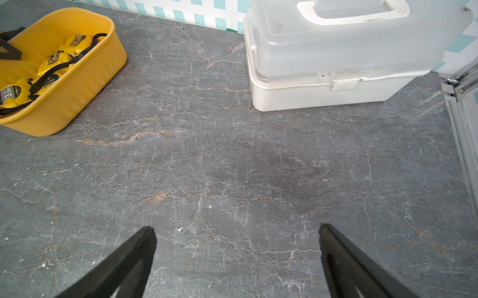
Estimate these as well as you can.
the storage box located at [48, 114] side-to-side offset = left 30cm
